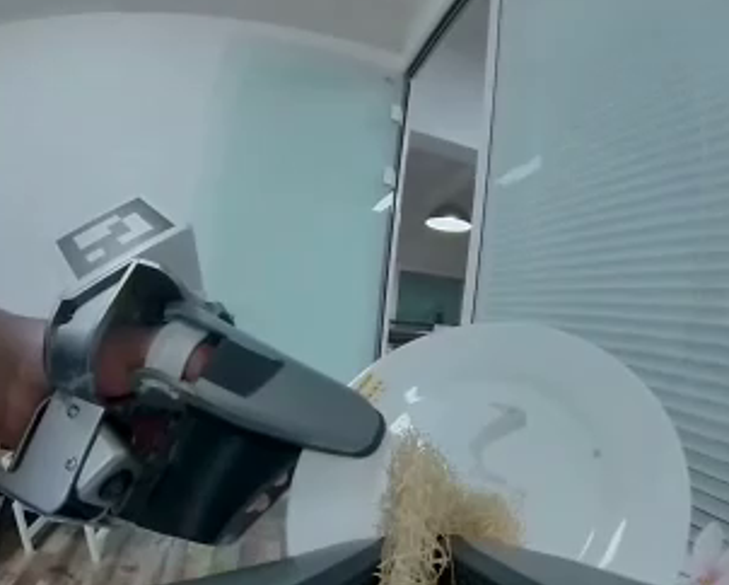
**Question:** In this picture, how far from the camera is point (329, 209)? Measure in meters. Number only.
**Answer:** 1.719

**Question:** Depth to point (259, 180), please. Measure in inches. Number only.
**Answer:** 64.9

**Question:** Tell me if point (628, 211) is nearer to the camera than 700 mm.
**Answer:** yes

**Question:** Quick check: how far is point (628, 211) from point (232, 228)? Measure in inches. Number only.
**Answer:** 59.7

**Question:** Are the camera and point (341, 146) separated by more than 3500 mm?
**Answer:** no

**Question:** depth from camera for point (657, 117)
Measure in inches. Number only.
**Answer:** 16.5

